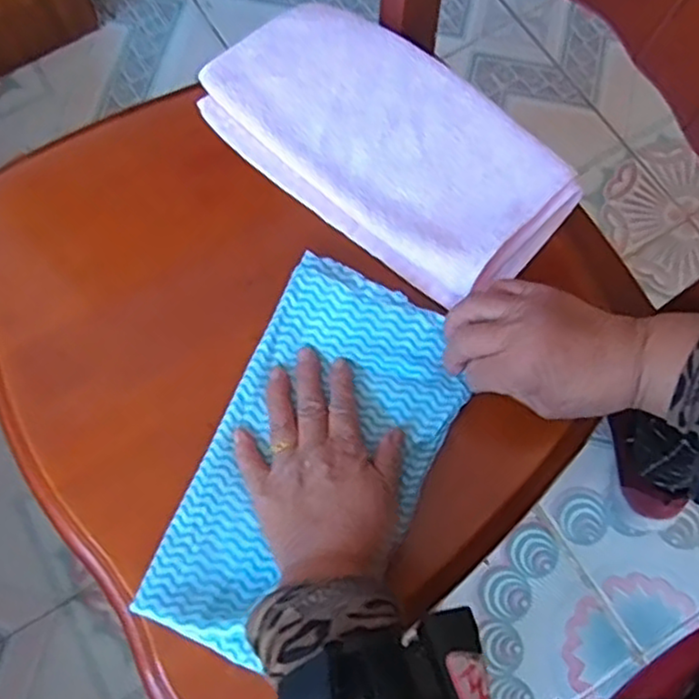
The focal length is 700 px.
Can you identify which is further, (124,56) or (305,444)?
(124,56)

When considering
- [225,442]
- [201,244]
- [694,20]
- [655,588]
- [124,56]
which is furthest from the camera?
[124,56]

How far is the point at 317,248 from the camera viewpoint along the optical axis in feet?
1.64

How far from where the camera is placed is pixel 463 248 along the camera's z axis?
47.4 cm

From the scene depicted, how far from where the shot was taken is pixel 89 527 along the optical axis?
44.7cm

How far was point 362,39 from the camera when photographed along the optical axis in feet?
1.78

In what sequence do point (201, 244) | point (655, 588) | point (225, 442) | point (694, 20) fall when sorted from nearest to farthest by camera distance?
point (694, 20) < point (225, 442) < point (201, 244) < point (655, 588)

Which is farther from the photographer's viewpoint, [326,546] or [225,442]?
[225,442]

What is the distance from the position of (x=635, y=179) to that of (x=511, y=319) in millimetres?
675

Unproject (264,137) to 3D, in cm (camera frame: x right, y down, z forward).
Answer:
(-6.4, -15.7, 52.1)

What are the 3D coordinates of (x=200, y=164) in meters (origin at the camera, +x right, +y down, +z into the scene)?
(-0.110, -0.137, 0.517)

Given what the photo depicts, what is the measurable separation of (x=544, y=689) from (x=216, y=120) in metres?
0.68

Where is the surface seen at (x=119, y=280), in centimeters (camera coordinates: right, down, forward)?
(-16.2, -4.9, 49.4)

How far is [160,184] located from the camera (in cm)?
51.3

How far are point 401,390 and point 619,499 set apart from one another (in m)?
0.50

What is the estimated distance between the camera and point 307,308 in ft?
1.56

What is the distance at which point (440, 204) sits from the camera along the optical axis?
0.50 meters

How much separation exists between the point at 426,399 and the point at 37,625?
0.63 meters

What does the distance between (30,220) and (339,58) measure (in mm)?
259

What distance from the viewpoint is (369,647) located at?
337 millimetres

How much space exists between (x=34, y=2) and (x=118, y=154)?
0.60m

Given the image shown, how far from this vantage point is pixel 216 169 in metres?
0.52

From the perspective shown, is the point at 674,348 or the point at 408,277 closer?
the point at 674,348
